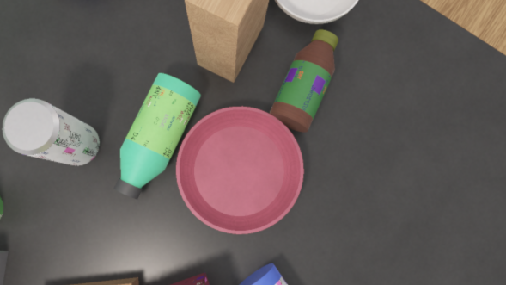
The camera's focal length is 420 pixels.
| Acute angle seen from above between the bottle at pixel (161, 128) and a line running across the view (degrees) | 65 degrees |
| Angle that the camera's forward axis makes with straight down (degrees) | 8 degrees |
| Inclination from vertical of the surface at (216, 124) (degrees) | 35 degrees |
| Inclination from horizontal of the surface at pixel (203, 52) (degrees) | 90 degrees |
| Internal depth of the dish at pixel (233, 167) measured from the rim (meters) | 0.025 metres |
